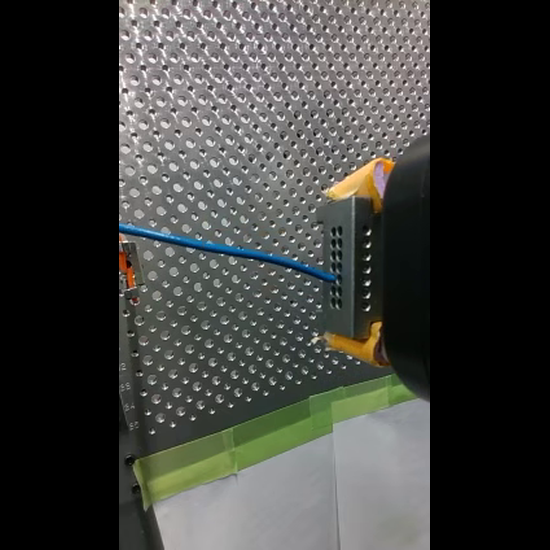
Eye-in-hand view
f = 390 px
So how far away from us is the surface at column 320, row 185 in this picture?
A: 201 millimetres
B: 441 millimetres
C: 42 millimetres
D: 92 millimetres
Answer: B
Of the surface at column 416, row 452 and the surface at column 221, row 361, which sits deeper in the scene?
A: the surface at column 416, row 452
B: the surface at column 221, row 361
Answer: A
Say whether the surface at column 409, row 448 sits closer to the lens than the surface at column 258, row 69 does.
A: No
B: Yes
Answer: A
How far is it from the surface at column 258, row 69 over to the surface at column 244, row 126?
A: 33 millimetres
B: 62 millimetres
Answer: B
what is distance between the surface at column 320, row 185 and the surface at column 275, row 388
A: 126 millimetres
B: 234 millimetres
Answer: B
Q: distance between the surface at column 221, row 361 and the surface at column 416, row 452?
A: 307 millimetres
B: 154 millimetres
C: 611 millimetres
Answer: A
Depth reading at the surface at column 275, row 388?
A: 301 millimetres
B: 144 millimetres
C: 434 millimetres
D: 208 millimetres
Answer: C
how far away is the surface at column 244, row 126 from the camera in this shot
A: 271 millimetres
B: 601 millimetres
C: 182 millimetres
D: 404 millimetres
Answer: D
